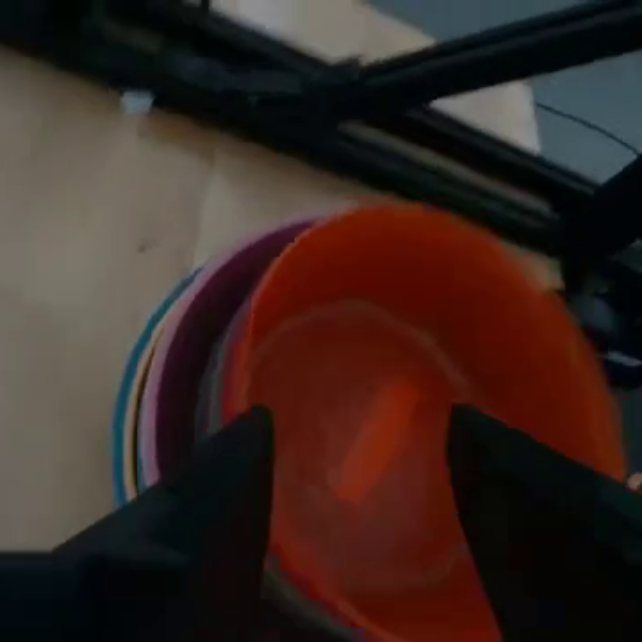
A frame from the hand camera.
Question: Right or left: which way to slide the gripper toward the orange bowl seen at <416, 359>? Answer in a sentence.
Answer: From the hand's current position, the orange bowl seen at <416, 359> is to the right.

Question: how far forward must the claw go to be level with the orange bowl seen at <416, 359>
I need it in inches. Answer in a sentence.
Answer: Looking down the gripper's axis, the fingertips are behind the orange bowl seen at <416, 359> by 3.2 inches.

